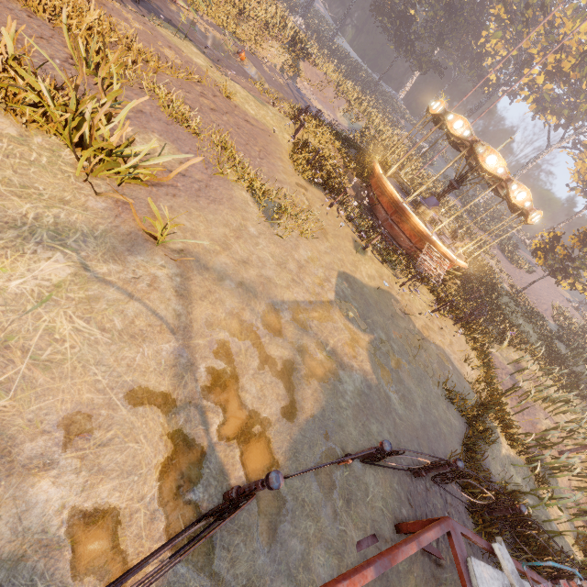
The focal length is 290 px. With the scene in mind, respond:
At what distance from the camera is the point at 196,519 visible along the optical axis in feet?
9.41

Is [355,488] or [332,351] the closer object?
[355,488]

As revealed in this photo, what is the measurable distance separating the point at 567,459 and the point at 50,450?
15615 mm

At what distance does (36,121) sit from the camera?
437 centimetres

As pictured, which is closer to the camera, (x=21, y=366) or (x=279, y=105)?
(x=21, y=366)

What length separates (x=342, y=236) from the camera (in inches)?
398

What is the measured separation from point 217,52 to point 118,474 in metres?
18.5

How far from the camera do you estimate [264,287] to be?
5785mm

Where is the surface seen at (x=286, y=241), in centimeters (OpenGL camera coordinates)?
(-17, 129, -732)

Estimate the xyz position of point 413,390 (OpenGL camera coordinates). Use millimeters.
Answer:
(2995, -2421, -7344)

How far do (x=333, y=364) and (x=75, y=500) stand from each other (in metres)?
4.30

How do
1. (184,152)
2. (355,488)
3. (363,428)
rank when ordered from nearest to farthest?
(355,488)
(363,428)
(184,152)

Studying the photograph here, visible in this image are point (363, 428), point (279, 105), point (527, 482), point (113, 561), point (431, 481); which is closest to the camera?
point (113, 561)

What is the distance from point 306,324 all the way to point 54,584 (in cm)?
463

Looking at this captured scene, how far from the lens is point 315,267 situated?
7672 mm

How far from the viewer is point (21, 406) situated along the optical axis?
102 inches

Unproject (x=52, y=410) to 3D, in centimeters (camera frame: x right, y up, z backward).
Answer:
(-224, -109, -274)

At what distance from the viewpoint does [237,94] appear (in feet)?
36.9

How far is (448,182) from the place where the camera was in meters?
41.9

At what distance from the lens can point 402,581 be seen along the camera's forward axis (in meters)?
4.25

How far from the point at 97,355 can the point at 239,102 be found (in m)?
11.1

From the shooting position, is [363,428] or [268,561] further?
[363,428]

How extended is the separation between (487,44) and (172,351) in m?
77.3
